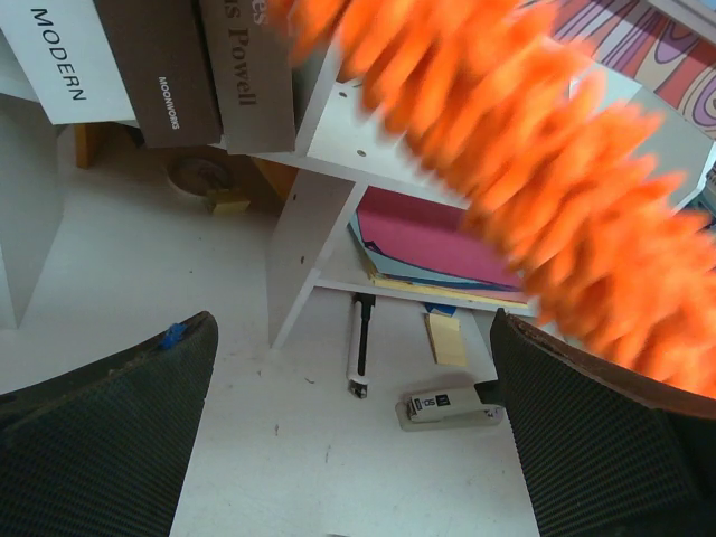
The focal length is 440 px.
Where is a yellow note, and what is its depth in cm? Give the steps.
Location: (443, 329)
Opposite edges: (441, 315), (451, 365)
Span in the image = sqrt((451 - 441)^2 + (365 - 315)^2) = 51 px
Physical span ≈ 7.2 cm
Distance from the camera = focal length * physical span / span in the image = 440 * 7.2 / 51 = 62.1 cm
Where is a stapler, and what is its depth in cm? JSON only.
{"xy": [476, 405], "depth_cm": 49.2}
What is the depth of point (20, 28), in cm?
20.0
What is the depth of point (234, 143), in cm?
27.1
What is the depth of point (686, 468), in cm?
6.1
